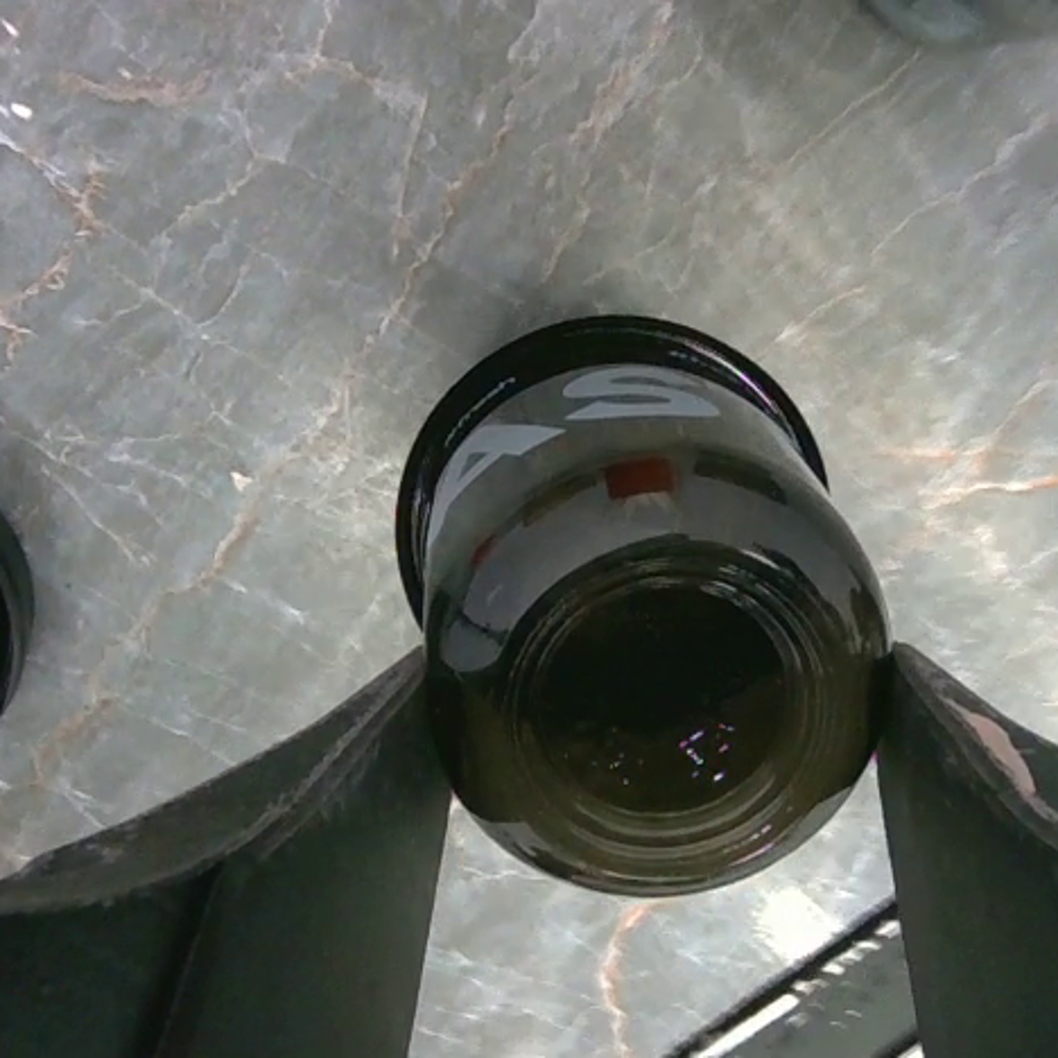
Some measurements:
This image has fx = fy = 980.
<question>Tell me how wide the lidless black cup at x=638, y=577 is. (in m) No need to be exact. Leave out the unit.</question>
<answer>0.06</answer>
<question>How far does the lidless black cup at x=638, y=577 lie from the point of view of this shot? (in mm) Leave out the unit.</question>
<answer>119</answer>
